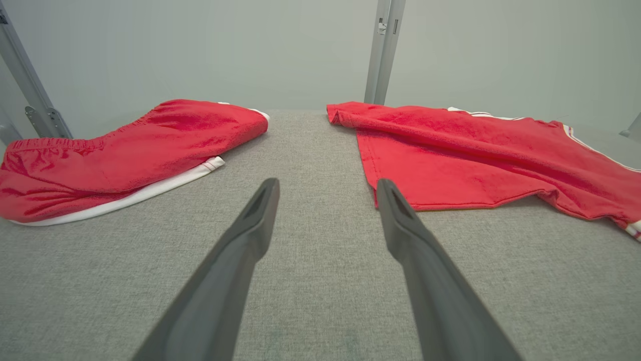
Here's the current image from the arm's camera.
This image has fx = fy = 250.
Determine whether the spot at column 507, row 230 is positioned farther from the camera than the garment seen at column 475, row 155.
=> No.
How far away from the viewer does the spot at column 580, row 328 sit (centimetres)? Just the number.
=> 15.8
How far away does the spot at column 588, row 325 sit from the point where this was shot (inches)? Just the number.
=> 6.3
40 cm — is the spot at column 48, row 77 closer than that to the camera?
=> No.
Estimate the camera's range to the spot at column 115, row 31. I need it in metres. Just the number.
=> 0.560
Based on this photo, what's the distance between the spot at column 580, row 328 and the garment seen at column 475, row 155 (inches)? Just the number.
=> 7.3
